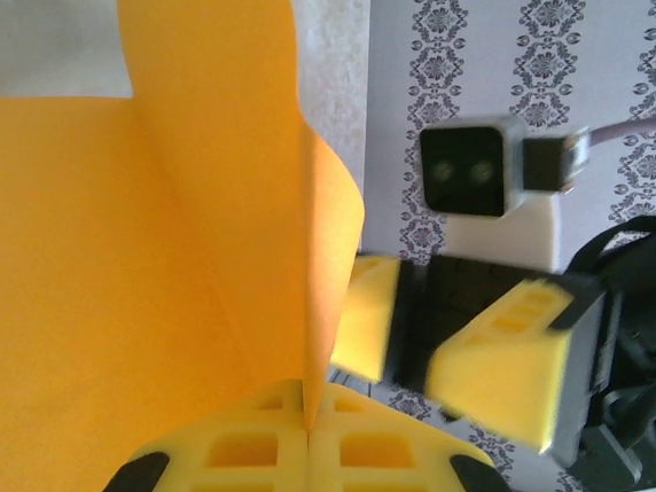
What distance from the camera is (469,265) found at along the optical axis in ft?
0.661

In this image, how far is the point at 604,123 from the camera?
56.7 cm

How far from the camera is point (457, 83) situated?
0.607 m

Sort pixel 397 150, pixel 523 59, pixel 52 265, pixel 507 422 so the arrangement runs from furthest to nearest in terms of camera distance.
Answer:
pixel 397 150 > pixel 523 59 > pixel 52 265 > pixel 507 422

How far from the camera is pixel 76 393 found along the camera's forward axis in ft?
0.506

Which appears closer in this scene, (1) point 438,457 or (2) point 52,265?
(1) point 438,457

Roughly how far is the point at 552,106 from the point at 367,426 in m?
0.613

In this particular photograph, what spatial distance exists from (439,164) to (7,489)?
0.643ft

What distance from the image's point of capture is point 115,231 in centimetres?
17.5

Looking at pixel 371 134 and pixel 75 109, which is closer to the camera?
pixel 75 109

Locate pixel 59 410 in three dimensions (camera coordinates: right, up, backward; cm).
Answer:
(-9.3, -5.7, -15.0)

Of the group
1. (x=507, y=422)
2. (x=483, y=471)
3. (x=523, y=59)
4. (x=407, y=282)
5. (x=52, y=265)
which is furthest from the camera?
(x=523, y=59)

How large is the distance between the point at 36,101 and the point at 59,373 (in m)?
0.099

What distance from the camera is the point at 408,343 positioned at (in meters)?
0.218

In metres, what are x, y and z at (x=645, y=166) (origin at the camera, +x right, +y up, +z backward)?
(0.387, 0.097, -0.565)

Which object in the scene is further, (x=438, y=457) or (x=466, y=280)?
(x=466, y=280)

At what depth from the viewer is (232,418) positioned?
74 millimetres

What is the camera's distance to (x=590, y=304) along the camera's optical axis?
14.7 cm

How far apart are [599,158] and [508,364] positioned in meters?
0.556

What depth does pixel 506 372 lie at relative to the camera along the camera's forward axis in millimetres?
127

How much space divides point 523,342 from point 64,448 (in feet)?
0.498

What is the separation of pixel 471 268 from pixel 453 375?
83mm

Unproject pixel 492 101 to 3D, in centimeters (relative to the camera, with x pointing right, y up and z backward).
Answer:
(21.6, 19.0, -60.0)
